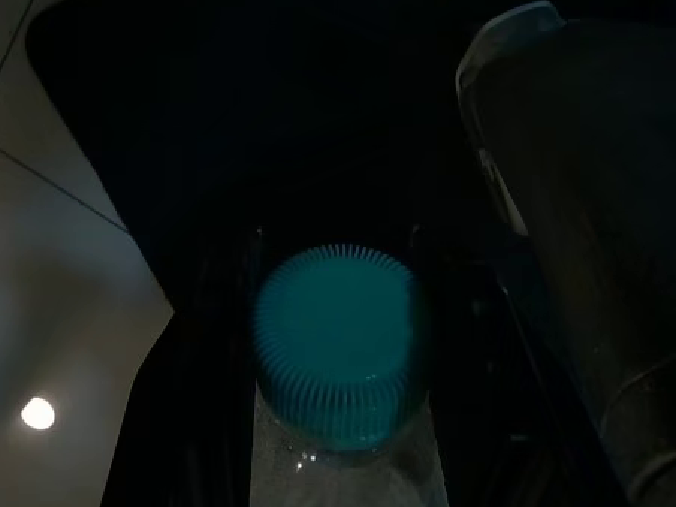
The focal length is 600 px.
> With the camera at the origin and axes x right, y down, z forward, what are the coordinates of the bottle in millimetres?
(7, 37, 83)
